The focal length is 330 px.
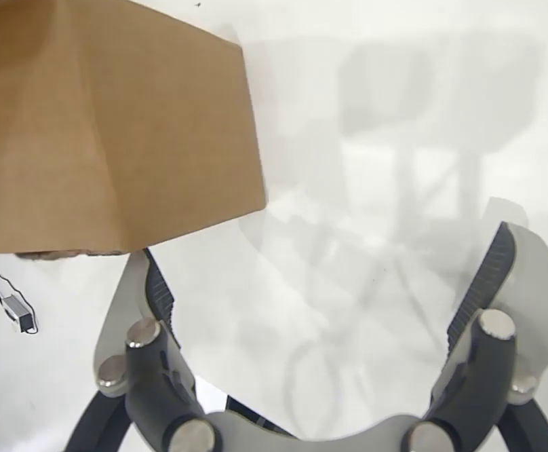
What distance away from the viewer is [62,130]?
0.314 ft

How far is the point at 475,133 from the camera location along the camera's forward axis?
0.113 m

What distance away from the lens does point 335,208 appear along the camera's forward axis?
0.493 ft

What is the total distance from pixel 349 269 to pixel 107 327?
0.103m

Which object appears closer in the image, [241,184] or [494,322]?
[494,322]

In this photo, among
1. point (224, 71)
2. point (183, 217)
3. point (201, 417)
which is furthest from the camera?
point (224, 71)

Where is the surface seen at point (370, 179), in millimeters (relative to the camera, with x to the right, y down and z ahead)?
(44, -21, 138)

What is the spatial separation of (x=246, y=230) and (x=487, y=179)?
4.61 inches

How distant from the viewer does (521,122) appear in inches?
4.13

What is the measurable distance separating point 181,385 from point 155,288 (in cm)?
3.6

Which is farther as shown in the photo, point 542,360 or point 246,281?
point 246,281

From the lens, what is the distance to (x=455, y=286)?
0.129 metres

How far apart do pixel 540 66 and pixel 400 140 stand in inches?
2.04

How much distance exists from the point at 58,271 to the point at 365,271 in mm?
293

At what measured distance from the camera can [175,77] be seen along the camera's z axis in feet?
0.386

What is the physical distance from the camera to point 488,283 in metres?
0.081

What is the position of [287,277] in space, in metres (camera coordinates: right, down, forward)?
(0.010, 0.027, 0.174)

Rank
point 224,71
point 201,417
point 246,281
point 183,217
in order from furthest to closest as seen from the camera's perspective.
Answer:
point 246,281 > point 224,71 > point 183,217 > point 201,417

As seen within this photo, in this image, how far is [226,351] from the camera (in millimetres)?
214

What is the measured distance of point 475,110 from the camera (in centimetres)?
11.2

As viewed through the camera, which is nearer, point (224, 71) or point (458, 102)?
point (458, 102)

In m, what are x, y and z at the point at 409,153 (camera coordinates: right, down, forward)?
(0.056, -0.030, 0.127)

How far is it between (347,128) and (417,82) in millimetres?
32
